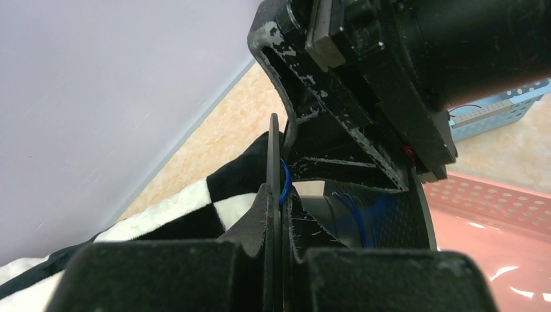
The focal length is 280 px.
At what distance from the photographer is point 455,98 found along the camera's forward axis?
9.3cm

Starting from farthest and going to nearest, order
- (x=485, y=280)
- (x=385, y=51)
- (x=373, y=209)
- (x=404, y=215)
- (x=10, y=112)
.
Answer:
(x=10, y=112) → (x=373, y=209) → (x=404, y=215) → (x=385, y=51) → (x=485, y=280)

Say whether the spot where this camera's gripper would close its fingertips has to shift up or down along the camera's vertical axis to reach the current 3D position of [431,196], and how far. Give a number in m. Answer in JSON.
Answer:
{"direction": "down", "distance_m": 0.040}

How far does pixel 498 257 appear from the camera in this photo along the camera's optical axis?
0.36 m

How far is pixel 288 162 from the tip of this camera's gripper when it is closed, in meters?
0.02

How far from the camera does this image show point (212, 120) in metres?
0.66

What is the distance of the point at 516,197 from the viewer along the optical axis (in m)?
0.33

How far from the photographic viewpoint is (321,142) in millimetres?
137

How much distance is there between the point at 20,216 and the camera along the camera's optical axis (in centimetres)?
48.3

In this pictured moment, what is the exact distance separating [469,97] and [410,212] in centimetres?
6.3

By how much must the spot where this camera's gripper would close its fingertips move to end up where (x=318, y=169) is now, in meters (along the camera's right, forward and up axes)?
(0.021, 0.006, 0.012)

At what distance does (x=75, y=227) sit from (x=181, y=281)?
67.9cm

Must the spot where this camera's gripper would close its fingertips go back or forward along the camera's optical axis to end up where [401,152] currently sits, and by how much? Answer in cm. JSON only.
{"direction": "back", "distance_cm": 2.7}

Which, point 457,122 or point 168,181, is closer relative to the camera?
point 457,122

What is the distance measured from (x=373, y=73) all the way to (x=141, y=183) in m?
0.65

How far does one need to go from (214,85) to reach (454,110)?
530 mm

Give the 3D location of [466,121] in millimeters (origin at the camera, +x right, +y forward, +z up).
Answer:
(263, 392, 48)

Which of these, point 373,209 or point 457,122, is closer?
point 373,209

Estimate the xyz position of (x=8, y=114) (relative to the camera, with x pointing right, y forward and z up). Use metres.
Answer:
(-0.414, 0.424, 0.063)

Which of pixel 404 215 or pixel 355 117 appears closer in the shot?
pixel 355 117

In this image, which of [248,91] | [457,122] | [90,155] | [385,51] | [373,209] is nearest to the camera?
[385,51]

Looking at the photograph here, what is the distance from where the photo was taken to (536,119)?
1.464 ft

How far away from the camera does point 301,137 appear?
136mm

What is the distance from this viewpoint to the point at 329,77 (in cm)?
8.4

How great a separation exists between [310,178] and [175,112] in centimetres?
56.2

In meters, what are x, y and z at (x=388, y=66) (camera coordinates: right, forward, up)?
(0.029, 0.074, 0.024)
